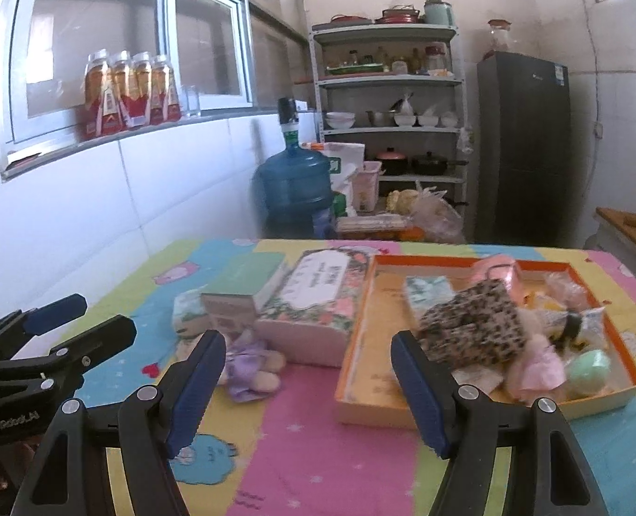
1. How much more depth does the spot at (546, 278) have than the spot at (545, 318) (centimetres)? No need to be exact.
7 centimetres.
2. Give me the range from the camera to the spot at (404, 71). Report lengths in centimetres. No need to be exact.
167 centimetres.
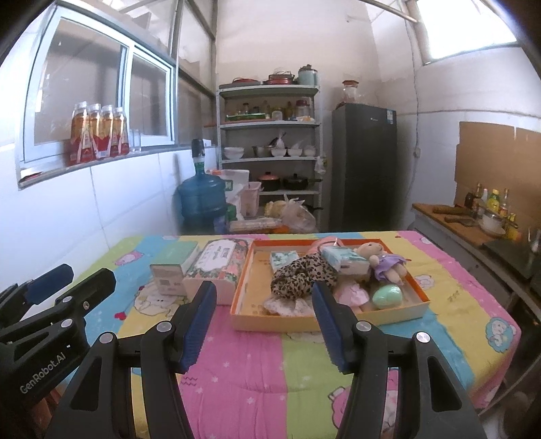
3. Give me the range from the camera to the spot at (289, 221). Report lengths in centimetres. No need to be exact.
114 centimetres.
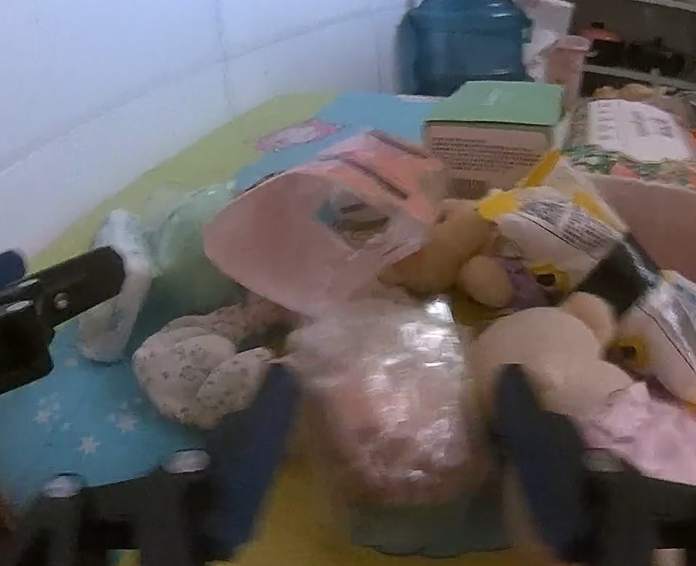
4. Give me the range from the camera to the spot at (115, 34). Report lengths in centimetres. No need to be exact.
32 centimetres.
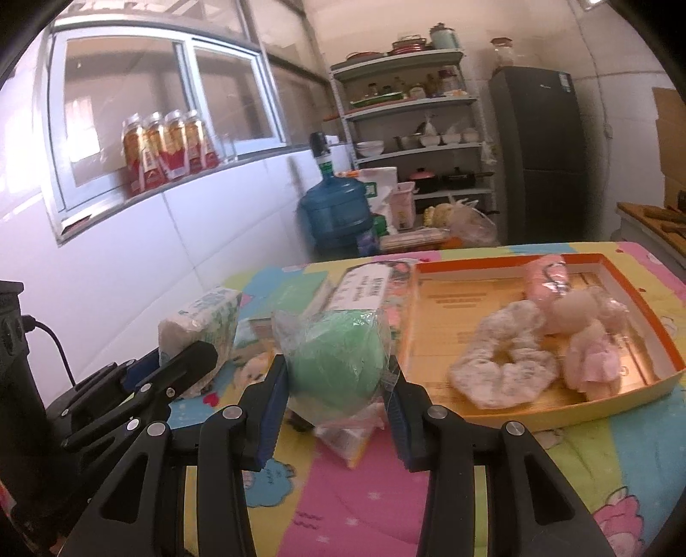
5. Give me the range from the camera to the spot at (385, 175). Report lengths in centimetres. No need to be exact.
119 centimetres.
